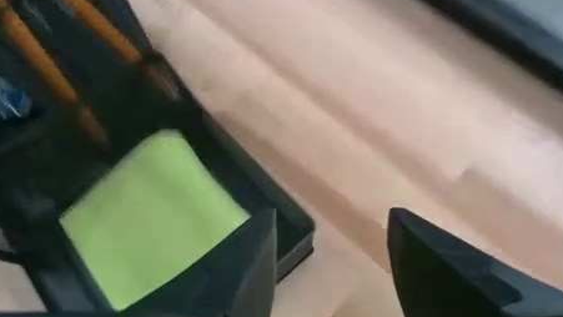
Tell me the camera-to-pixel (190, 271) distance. 71 mm
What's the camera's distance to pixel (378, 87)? 214 mm
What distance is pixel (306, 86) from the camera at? 217 mm
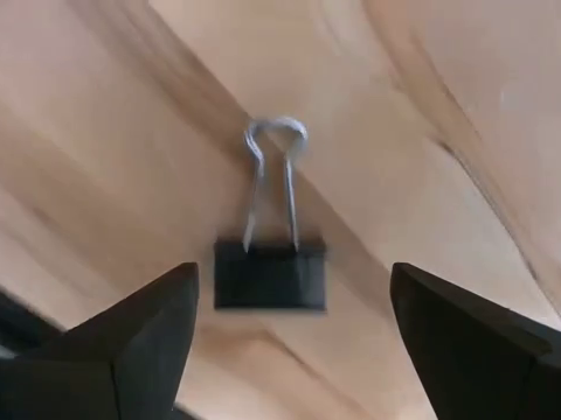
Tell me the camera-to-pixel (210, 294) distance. 123 mm
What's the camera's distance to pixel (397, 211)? 115 mm
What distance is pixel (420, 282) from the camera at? 90 mm
